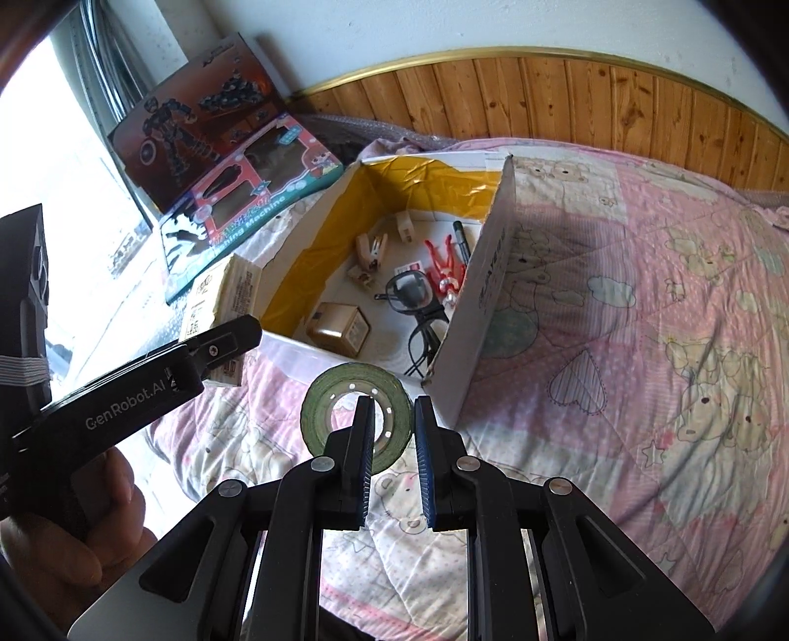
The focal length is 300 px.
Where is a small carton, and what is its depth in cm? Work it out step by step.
Pixel: (340, 326)
Edges: (310, 318), (367, 336)
Apparent size = √((367 − 310)² + (336 − 318)²) = 60 px
Physical size ≈ 6.9 cm
Depth = focal length × physical size ÷ apparent size = 300 × 6.9 ÷ 60 = 34.5 cm
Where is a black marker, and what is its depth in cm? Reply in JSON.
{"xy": [461, 239], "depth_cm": 39.3}
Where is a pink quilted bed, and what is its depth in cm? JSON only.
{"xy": [641, 321], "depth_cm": 25.7}
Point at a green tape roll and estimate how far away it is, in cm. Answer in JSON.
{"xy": [321, 409], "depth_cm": 12.3}
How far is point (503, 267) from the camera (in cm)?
31.8
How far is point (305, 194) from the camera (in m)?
0.561
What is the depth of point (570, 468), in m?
0.210
